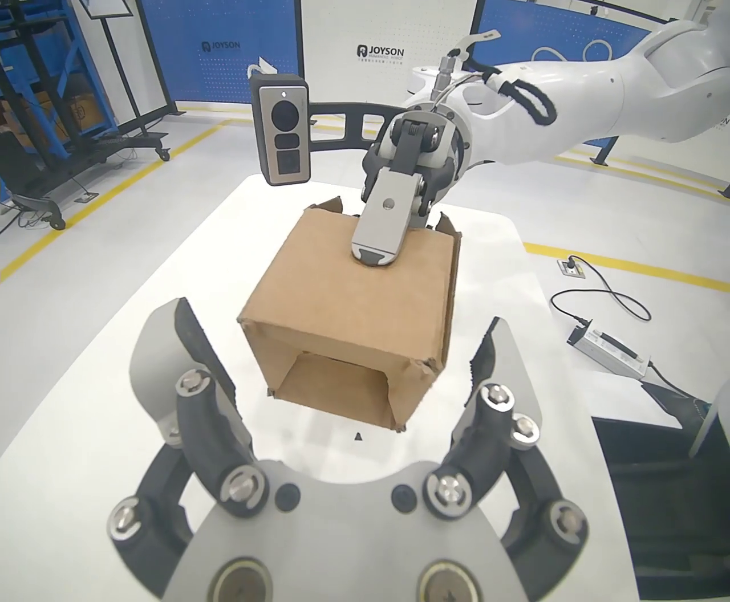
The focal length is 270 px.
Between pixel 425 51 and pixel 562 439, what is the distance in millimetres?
2891

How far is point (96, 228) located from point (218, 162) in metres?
0.981

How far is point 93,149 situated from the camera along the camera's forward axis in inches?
71.40

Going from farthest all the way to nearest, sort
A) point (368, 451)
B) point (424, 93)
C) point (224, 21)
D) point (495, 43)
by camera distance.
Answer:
point (224, 21), point (495, 43), point (368, 451), point (424, 93)

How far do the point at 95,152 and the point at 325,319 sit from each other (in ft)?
8.854

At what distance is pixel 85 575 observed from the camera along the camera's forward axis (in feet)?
0.578

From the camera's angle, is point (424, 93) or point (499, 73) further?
point (424, 93)

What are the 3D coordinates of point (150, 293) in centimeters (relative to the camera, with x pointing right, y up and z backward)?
(-27.4, 1.8, -36.9)

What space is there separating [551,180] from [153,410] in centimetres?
282.8

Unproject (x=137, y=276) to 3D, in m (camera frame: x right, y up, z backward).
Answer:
(-0.979, 0.138, -1.226)

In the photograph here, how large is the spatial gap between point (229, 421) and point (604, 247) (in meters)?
2.182

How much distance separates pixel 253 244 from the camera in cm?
45.1

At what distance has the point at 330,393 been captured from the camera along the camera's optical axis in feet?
0.515

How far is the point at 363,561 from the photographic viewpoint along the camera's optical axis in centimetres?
5.0

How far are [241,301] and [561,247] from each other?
1.837 meters

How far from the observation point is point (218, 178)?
187.8cm

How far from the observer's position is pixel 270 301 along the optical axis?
0.348 ft

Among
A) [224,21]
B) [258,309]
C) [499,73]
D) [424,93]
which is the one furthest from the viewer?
[224,21]

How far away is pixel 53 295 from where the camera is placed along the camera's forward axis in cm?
113.0

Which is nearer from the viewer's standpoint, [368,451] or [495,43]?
[368,451]

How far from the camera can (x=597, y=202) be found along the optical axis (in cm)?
190.0

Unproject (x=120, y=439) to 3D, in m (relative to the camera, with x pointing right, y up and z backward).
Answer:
(-0.220, -0.128, -0.248)

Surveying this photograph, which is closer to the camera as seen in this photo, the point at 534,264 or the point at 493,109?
the point at 493,109
